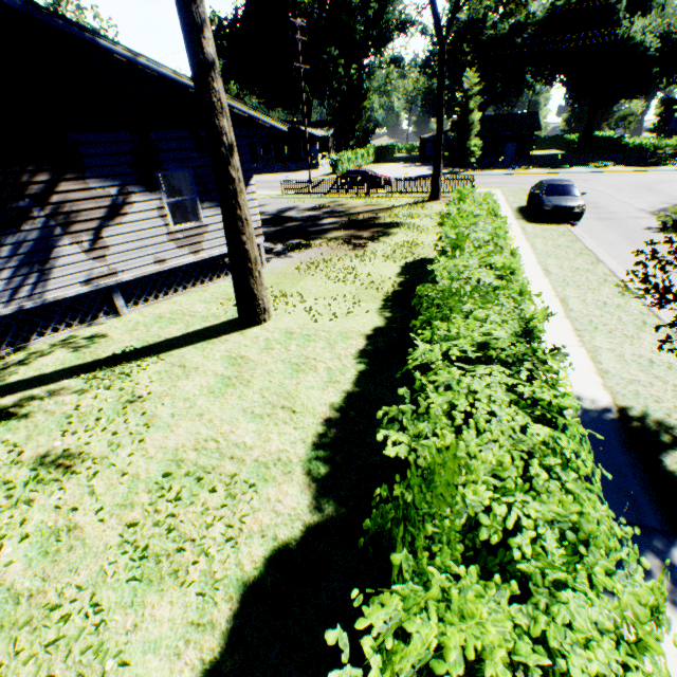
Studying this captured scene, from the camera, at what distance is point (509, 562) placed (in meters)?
1.86

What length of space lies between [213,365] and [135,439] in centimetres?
215

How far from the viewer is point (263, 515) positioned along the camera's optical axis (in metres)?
4.30

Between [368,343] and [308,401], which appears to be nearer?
[308,401]

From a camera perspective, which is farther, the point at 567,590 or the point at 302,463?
the point at 302,463

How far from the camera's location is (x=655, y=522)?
12.8ft

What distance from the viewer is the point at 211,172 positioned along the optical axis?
10.3 meters

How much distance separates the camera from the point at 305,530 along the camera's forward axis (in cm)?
411

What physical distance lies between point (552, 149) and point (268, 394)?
3203 inches

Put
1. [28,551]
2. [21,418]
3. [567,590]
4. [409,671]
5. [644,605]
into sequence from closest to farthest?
[409,671], [644,605], [567,590], [28,551], [21,418]

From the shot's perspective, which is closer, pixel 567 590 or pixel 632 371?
pixel 567 590

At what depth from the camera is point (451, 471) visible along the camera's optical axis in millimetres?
1879

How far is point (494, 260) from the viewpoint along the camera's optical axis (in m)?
5.84

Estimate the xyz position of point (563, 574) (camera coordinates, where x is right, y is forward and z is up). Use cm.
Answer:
(117, 176, -123)

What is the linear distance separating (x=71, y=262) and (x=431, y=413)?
9.71 metres

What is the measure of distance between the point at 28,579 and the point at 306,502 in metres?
3.18

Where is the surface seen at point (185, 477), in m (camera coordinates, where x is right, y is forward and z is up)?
(-2.20, 4.86, -2.00)

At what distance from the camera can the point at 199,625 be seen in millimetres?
3352

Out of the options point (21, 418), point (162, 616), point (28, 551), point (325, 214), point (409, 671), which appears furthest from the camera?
point (325, 214)

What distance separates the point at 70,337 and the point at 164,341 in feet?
8.75

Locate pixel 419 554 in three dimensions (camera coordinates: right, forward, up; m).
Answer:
(0.43, 1.80, -1.15)

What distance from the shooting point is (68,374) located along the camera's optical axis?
23.9 ft

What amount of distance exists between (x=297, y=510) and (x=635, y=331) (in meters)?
7.99
